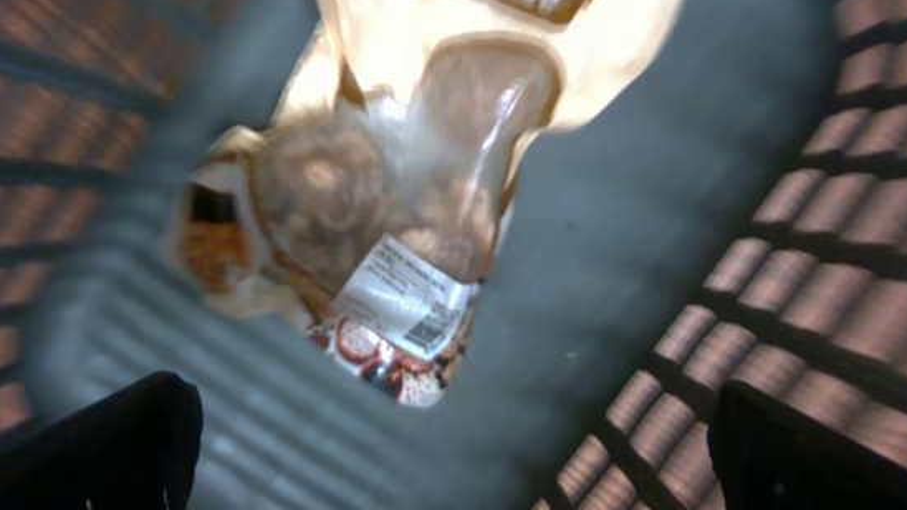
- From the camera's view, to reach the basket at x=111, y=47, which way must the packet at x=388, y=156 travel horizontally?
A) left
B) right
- A
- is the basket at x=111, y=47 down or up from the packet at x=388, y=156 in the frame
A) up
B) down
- A
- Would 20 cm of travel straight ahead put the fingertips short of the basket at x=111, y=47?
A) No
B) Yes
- A
